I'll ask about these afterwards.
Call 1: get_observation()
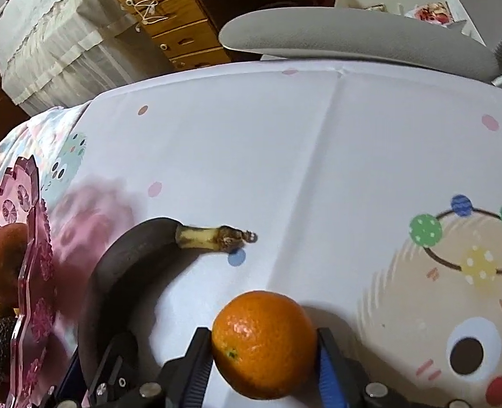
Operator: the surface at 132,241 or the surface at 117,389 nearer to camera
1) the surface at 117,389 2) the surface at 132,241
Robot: 1)
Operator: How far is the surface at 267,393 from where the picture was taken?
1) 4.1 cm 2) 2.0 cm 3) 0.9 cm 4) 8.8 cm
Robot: 4)
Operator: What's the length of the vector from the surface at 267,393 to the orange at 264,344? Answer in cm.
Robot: 2.0 cm
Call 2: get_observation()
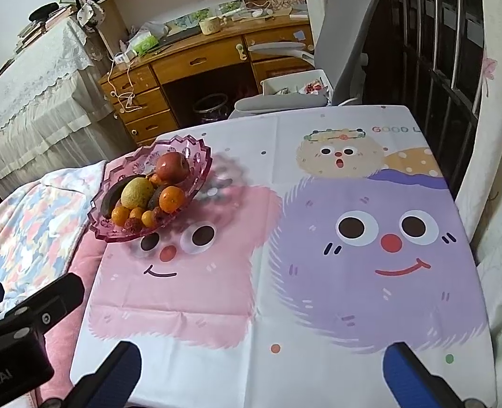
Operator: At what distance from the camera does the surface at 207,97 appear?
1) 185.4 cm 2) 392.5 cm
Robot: 1)
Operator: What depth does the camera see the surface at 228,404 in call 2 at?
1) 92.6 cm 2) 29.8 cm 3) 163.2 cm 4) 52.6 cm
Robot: 2)
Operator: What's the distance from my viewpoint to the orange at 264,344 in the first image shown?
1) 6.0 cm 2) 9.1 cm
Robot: 2)
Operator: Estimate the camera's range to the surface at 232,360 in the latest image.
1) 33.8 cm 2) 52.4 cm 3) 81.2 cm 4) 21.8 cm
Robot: 1)
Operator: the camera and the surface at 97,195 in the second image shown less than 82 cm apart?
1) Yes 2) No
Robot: 1)
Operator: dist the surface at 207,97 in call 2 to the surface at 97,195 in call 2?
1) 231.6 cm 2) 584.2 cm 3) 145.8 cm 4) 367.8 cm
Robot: 3)
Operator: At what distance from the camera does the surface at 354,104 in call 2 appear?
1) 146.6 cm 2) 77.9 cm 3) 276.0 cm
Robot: 2)
